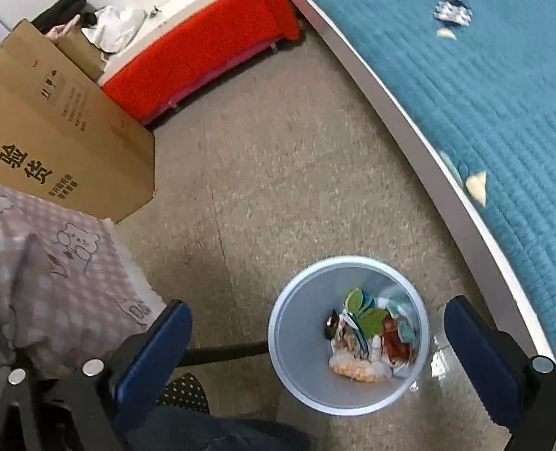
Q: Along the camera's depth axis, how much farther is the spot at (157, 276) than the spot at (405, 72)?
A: 64.2cm
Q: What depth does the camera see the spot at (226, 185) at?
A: 100.9cm
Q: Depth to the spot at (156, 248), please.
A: 105.0cm
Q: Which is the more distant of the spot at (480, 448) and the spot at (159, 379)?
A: The spot at (480, 448)
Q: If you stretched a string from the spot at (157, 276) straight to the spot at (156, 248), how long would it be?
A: 10.1cm
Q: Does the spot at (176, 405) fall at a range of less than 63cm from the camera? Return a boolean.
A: True
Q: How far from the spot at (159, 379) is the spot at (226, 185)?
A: 94.8cm
